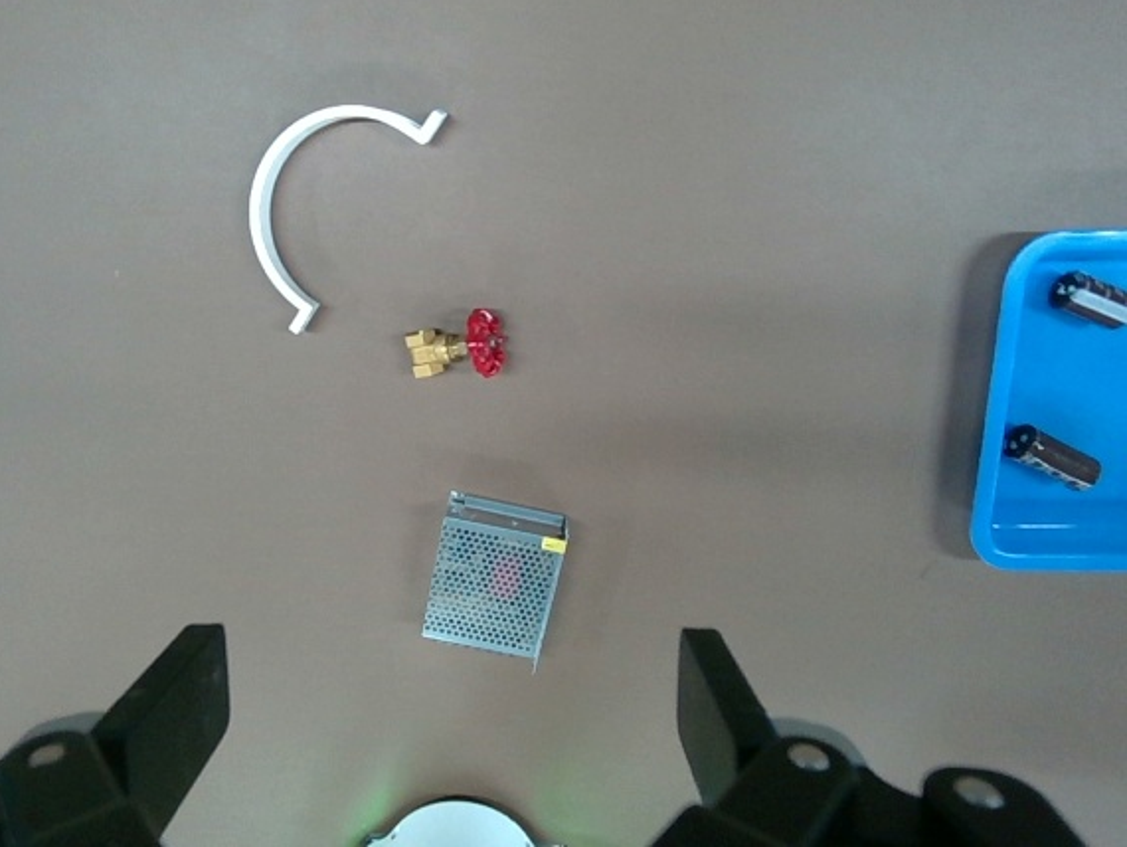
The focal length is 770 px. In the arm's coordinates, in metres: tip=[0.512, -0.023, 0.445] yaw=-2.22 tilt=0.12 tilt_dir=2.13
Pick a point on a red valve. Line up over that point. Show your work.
Red valve: at (487, 353)
Where the gripper would land: (511, 346)
Error right in the picture ≈ -0.016 m
Error up in the picture ≈ 0.002 m
Picture right, in the arm's axes = (cos(yaw), sin(yaw)) = (cos(-2.22), sin(-2.22)) = (-0.605, -0.797)
Picture up, in the arm's axes = (-sin(yaw), cos(yaw)) = (0.797, -0.605)
Move = error right * picture right + error up * picture up = -0.016 * (-0.605, -0.797) + 0.002 * (0.797, -0.605) = (0.011, 0.012) m
Target = tip + move = (0.512, -0.023) + (0.011, 0.012) = (0.523, -0.011) m
Length of the move = sqrt(0.011^2 + 0.012^2) = 0.016 m
Lined up before the move (within 0.02 m)? 0.016 < 0.02, so yes
